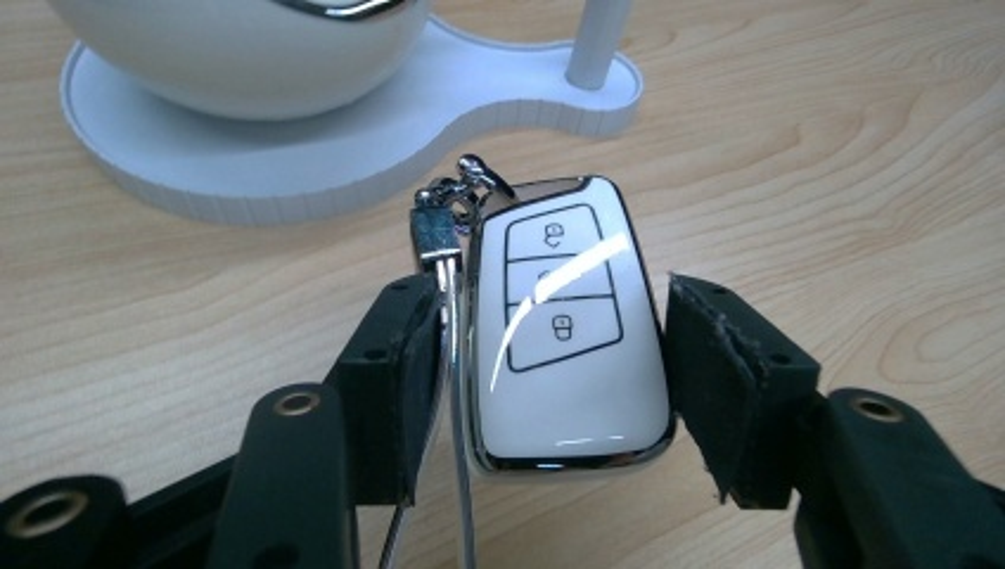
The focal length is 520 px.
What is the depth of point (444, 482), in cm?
15.5
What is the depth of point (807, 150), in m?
0.268
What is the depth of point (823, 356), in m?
0.196
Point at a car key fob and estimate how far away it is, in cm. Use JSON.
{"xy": [567, 397], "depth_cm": 8.9}
